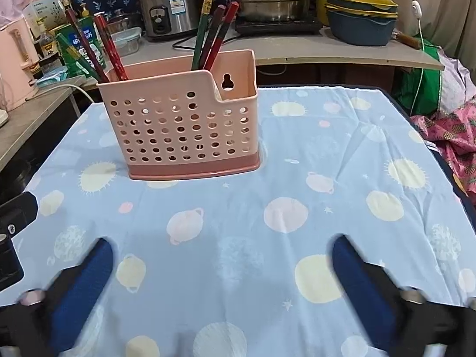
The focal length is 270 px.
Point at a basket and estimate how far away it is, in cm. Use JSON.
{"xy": [181, 122], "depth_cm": 30.6}
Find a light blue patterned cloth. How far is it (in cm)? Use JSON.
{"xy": [224, 327], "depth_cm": 20.5}
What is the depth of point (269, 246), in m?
0.261
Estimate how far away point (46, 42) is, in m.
0.820
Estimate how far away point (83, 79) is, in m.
0.680
